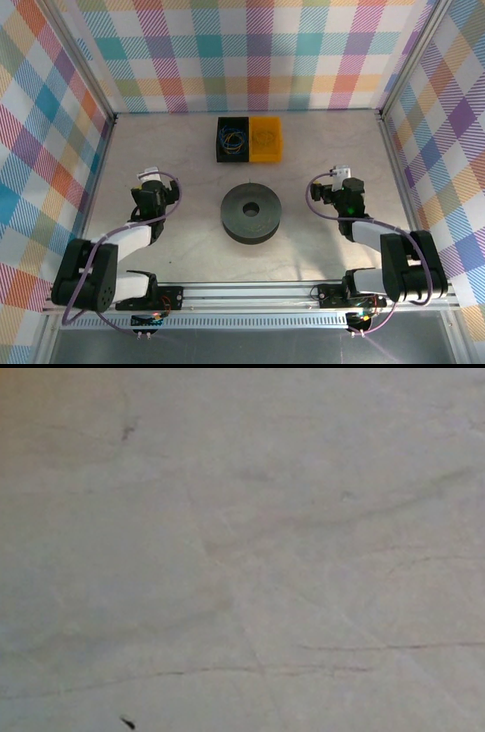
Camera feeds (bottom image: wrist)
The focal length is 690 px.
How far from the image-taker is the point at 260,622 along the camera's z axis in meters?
0.204

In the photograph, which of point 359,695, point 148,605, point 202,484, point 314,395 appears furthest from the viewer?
point 314,395

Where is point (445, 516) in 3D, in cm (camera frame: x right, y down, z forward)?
(6.7, -1.1, 22.2)

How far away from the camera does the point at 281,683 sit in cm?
19.1

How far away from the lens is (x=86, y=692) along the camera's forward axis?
0.645 ft

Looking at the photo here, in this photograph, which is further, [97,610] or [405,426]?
[405,426]

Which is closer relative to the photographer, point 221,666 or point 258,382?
point 221,666

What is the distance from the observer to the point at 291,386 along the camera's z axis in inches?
10.56

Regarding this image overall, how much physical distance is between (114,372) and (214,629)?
130mm

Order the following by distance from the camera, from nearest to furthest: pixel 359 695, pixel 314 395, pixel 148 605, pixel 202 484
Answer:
pixel 359 695 < pixel 148 605 < pixel 202 484 < pixel 314 395

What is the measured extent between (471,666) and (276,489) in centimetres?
8.9

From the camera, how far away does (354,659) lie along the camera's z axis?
0.193m

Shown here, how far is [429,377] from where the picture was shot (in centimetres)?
26.5

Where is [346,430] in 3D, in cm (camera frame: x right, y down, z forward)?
(3.8, -4.4, 25.1)

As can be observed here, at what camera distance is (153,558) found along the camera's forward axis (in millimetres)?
223

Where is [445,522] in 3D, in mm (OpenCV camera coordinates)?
(67, -9, 220)

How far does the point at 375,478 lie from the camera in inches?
9.24

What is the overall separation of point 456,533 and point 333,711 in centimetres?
7.4

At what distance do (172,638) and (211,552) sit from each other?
32 millimetres

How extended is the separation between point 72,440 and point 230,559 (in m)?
0.082

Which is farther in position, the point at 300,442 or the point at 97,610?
the point at 300,442

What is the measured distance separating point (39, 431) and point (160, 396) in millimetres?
46

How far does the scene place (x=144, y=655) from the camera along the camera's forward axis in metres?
0.202
